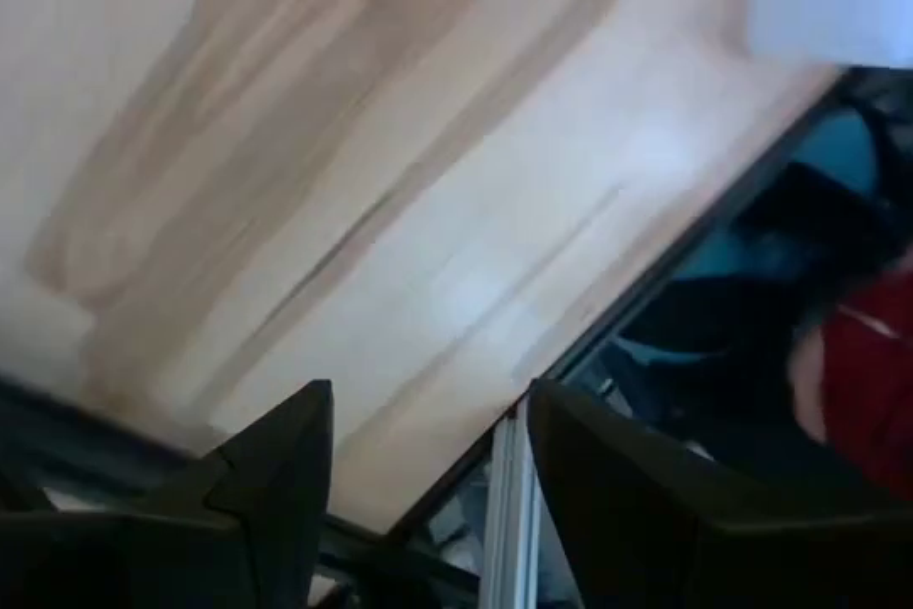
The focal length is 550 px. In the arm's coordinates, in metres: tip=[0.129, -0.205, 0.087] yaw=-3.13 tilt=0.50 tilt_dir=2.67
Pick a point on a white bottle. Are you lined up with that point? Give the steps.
White bottle: pixel (858, 32)
Going straight down, the gripper lands at: (285, 228)
Gap right in the image ≈ 0.204 m
Gap up in the image ≈ 0.052 m
Image right, in the arm's axes = (cos(yaw), sin(yaw)) = (cos(-3.13), sin(-3.13)) = (-1.000, -0.012)
Image up, in the arm's axes = (-sin(yaw), cos(yaw)) = (0.012, -1.000)
Move = gap right × image right + gap up × image up = 0.204 × (-1.000, -0.012) + 0.052 × (0.012, -1.000) = (-0.203, -0.054) m
New position = tip + move = (0.129, -0.205) + (-0.203, -0.054) = (-0.074, -0.259) m
Distance to move = √((-0.203)² + (-0.054)²) = 0.210 m
Lined up (within 0.02 m)? 0.210 ≥ 0.02, so no
